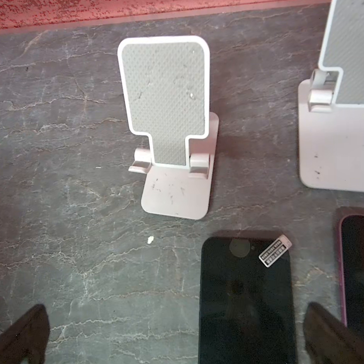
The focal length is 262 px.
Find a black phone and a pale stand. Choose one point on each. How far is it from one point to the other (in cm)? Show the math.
Black phone: pixel (243, 328), depth: about 20.1 cm
Pale stand: pixel (167, 107), depth: about 19.8 cm
Difference in the image plane: about 16.9 cm
Depth difference = 20.1 - 19.8 = 0.3 cm
Straight-line distance = sqrt(difference in the image plane^2 + depth difference^2) = sqrt(16.9^2 + 0.3^2) = 16.9 cm
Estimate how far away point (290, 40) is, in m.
0.303
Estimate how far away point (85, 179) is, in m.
0.288
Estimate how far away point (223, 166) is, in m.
0.262
